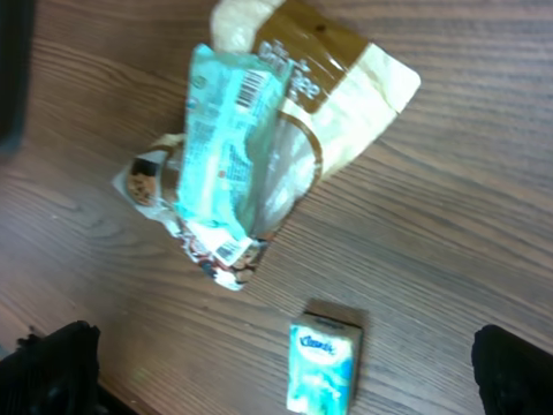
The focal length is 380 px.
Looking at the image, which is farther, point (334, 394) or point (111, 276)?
point (111, 276)

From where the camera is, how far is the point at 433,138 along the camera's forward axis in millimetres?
247

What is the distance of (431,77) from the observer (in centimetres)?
24.2

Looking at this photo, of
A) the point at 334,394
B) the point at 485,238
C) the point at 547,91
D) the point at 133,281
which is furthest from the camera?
the point at 133,281

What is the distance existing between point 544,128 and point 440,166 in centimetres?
6.3

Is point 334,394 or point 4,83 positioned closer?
point 334,394

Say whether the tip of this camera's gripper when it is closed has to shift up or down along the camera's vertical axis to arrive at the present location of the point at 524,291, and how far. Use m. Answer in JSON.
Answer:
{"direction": "down", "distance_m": 0.020}

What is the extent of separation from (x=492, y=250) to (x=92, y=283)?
1.344 feet

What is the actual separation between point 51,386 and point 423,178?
23.6cm

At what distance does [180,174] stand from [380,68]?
0.171 m

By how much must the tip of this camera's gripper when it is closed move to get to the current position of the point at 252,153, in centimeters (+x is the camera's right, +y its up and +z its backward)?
(-2.0, 7.0, -15.8)

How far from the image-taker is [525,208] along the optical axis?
22.6cm

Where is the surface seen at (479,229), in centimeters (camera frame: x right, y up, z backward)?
(13.5, -1.5, -24.0)

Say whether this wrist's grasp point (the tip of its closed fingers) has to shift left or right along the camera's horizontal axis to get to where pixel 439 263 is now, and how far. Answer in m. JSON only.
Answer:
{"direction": "right", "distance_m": 0.109}

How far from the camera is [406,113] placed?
0.253 meters

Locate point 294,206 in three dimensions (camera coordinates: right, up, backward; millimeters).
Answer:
(15, 0, -300)

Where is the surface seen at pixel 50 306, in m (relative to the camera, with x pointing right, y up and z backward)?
(-0.286, -0.125, -0.485)

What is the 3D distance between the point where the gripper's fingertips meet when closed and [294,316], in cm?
22.9

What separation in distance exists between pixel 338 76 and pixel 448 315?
0.183 metres

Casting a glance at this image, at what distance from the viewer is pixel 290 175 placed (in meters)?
0.274

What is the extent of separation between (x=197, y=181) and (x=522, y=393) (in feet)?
0.729

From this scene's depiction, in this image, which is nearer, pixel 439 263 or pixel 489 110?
pixel 489 110

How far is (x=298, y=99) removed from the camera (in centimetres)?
25.3

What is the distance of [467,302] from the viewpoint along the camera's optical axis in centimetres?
25.0

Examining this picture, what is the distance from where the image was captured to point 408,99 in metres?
0.251

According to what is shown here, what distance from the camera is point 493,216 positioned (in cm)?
23.5

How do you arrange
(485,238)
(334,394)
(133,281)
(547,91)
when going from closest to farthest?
(547,91)
(485,238)
(334,394)
(133,281)
